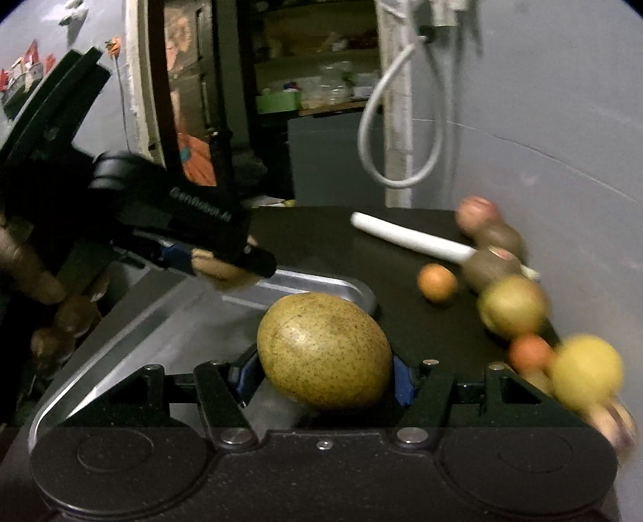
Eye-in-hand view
From this vantage point, how far off is the surface at (269, 388) (mm)?
Answer: The surface at (269, 388) sits about 206 mm away.
What is the direct line distance between the surface at (285, 149) and the speckled yellow-brown pear at (324, 348) (mm)?
Answer: The distance is about 1633 mm.
Is the surface at (545, 78) or the speckled yellow-brown pear at (324, 348) the nearer one?
Answer: Should be the speckled yellow-brown pear at (324, 348).
